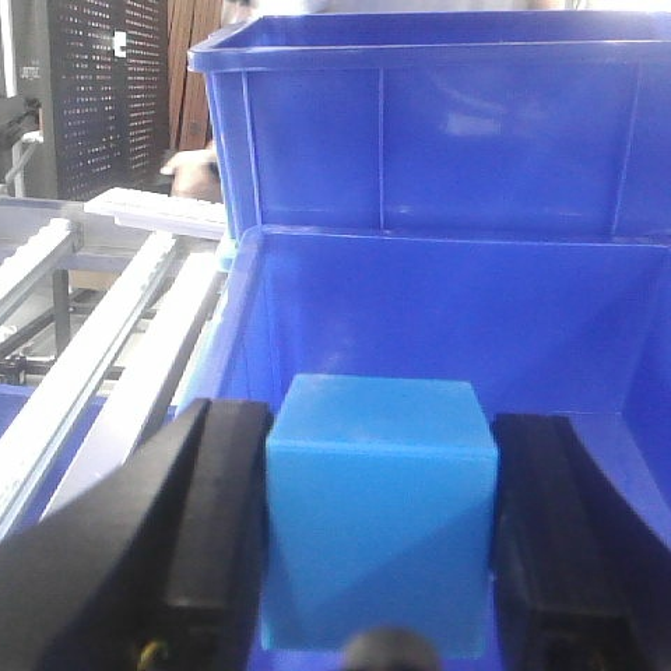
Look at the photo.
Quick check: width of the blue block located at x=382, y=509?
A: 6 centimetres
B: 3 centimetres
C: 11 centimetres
B
